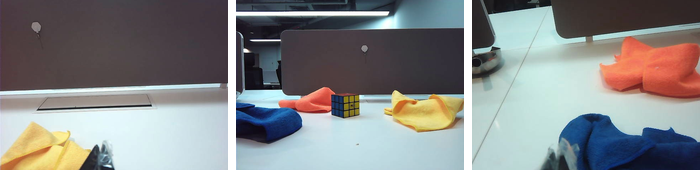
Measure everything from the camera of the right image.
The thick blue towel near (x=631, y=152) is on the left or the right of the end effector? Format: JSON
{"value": "right"}

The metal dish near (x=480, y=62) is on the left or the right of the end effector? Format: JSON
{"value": "left"}

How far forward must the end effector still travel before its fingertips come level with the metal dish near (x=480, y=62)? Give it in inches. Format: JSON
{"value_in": 14.3}

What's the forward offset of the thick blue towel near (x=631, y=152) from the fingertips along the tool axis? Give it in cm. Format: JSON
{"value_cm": 7.1}

